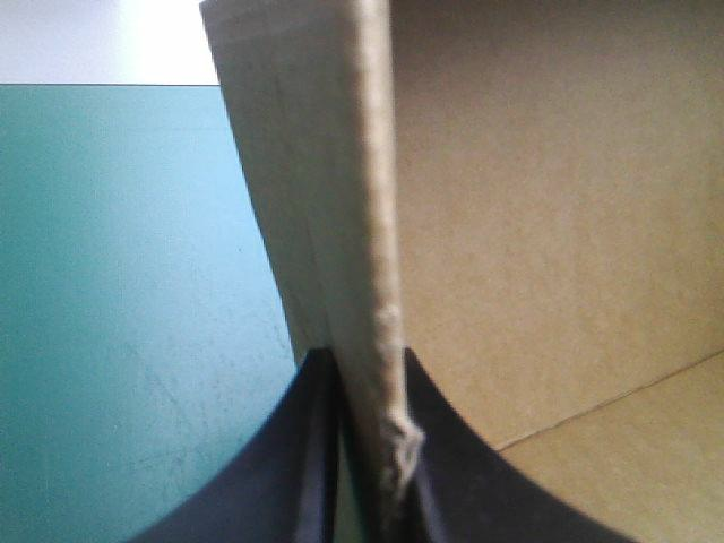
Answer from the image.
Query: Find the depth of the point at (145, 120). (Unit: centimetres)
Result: That's 45.8 cm.
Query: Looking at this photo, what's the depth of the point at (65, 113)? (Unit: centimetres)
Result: Around 44.0 cm.
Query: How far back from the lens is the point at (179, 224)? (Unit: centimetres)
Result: Somewhere near 42.2 cm.
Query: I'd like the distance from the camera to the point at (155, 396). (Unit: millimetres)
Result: The point at (155, 396) sits about 354 mm away.
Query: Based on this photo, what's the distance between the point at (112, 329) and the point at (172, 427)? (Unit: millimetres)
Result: They're about 77 mm apart.
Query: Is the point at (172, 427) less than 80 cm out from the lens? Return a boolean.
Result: True
